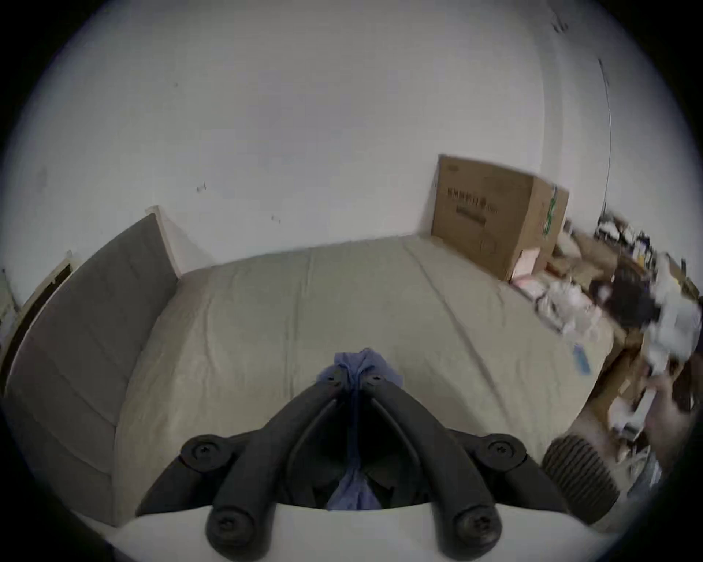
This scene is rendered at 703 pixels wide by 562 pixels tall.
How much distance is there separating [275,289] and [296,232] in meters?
0.388

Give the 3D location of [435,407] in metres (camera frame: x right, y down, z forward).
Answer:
(0.182, 0.273, 0.379)

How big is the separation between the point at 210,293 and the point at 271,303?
0.978ft

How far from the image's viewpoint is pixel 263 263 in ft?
2.973

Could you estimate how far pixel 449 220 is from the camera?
1.091 metres

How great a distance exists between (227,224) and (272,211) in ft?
0.748

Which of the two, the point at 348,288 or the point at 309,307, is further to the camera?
the point at 348,288

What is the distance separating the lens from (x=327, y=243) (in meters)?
1.087

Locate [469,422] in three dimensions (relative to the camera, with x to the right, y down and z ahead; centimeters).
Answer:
(25.5, 30.4, 33.6)

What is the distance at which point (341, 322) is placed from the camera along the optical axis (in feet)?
1.970

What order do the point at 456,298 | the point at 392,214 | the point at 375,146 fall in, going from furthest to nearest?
1. the point at 392,214
2. the point at 375,146
3. the point at 456,298

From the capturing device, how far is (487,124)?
932 mm

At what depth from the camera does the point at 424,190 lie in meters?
1.105

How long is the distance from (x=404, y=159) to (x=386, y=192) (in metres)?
0.211

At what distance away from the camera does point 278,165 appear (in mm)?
799

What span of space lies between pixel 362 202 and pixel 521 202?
2.503 ft

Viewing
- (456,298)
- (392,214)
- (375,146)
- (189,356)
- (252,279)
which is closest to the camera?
(189,356)

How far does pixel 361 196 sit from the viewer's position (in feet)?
3.316

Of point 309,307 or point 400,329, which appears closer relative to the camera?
point 400,329

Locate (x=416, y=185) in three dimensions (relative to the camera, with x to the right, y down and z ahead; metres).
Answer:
(0.371, -0.553, 1.072)

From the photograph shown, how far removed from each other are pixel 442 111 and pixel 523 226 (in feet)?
2.571

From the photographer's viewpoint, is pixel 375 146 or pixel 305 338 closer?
pixel 305 338

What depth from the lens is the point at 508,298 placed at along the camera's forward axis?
2.278 feet
